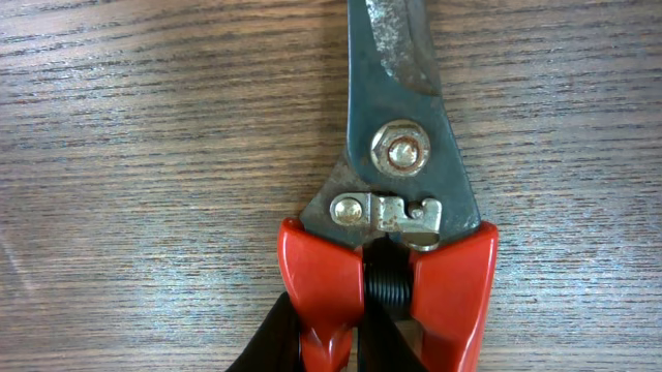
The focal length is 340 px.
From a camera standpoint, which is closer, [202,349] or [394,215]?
[394,215]

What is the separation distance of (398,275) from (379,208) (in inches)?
0.67

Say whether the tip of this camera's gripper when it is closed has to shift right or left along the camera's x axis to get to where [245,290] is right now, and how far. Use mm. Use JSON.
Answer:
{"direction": "left", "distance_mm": 23}

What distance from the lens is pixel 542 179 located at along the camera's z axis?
84 millimetres

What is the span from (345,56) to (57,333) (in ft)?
0.388

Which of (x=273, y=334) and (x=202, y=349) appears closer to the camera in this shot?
(x=273, y=334)

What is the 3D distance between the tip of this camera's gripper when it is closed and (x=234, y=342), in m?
0.032

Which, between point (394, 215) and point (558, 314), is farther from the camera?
point (558, 314)

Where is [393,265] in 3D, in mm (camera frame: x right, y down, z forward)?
(15, 19, 78)

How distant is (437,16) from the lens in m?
0.074

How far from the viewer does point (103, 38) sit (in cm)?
7.7

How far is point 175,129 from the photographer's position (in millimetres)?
83

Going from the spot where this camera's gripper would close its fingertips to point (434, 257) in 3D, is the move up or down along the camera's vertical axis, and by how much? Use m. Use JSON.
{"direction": "up", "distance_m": 0.019}

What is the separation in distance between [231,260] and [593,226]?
9.8 cm

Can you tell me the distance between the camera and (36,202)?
3.52 inches

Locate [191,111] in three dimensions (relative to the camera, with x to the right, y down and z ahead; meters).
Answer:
(-0.033, -0.018, 0.081)

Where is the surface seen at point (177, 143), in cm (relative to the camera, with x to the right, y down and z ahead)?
(-3.8, -1.0, 8.4)

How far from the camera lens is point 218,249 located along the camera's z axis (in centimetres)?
9.2

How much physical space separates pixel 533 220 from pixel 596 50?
42 millimetres

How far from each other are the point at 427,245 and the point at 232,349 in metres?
0.069

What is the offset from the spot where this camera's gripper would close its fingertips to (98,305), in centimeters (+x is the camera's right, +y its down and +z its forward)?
(-6.8, 0.1, 0.4)

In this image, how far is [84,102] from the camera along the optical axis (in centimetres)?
8.1

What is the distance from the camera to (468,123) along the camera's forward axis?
0.264 ft

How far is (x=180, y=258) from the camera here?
93mm

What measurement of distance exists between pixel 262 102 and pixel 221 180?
0.074ft
